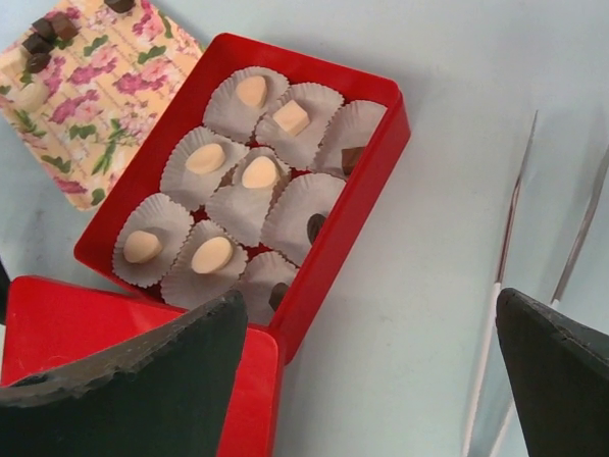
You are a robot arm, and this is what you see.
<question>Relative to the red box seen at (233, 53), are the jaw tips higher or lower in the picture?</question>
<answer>Lower</answer>
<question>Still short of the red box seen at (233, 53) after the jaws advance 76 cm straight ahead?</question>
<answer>Nope</answer>
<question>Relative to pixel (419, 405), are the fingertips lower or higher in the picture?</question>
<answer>Higher</answer>
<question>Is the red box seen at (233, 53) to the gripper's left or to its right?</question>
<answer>Left</answer>
